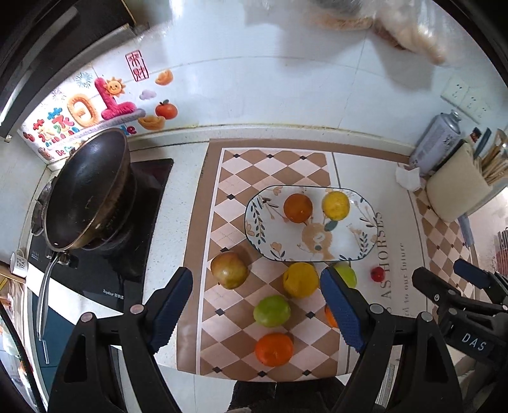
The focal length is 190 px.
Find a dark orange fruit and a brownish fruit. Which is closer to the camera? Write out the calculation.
Dark orange fruit: pixel (297, 207), depth ≈ 34.6 cm
Brownish fruit: pixel (229, 269), depth ≈ 30.2 cm
Depths: 30.2 < 34.6
Closer to the camera: brownish fruit
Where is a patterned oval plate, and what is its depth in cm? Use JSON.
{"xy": [355, 241], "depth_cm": 36.1}
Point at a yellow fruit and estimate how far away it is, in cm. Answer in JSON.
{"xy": [336, 205], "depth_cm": 34.6}
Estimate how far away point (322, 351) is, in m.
0.284
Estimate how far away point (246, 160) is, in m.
0.466
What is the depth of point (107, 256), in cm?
36.6
